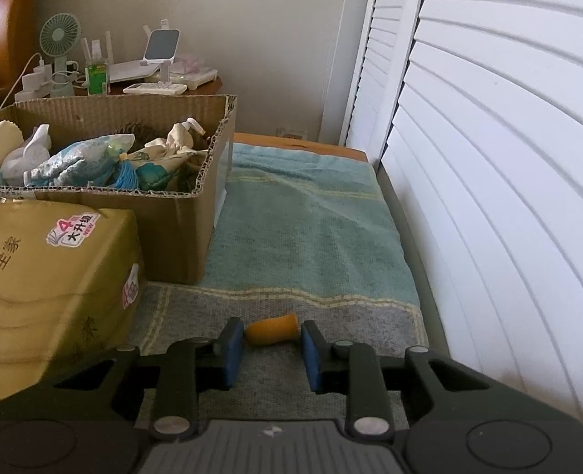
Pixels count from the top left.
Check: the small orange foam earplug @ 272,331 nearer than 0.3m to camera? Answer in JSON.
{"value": true}
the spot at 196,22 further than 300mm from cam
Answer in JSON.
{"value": true}
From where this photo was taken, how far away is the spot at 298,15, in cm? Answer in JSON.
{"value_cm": 69.9}
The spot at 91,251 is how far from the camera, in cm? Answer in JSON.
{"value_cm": 11.7}
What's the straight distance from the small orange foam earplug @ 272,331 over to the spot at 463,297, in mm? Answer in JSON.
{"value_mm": 117}
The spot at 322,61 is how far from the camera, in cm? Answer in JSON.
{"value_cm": 77.3}
